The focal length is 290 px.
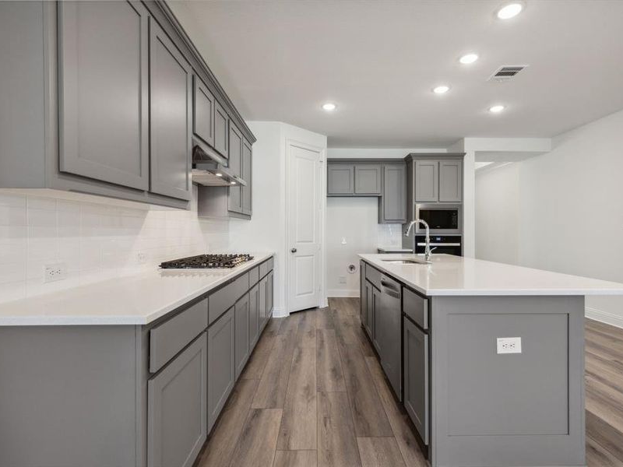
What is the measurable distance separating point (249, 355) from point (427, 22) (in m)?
2.96

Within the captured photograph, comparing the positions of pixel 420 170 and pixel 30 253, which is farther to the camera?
pixel 420 170

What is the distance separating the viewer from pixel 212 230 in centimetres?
349

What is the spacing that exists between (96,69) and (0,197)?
627mm

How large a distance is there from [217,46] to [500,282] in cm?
267

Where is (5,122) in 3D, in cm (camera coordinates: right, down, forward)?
(-100, -36, 97)

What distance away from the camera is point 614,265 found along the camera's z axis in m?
3.65

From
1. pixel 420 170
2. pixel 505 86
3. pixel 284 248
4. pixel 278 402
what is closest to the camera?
pixel 278 402

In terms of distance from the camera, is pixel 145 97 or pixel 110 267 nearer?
pixel 145 97

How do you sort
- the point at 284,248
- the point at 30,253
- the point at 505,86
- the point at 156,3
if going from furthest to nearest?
the point at 284,248 → the point at 505,86 → the point at 156,3 → the point at 30,253

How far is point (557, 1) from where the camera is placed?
1878 mm

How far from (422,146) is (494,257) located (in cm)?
314

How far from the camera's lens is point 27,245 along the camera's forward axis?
127 cm

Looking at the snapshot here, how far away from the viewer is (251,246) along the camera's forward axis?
402 centimetres

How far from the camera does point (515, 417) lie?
1.42 meters

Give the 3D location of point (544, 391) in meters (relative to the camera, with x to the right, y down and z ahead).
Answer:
(1.15, 0.78, 1.41)

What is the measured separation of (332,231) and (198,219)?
2.73m

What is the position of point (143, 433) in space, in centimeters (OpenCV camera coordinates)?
(-57, 69, 101)

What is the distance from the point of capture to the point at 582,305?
1.40 meters

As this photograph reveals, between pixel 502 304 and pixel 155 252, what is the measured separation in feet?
7.60

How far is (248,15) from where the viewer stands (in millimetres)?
2052

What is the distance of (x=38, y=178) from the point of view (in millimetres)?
972

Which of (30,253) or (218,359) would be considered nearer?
(30,253)
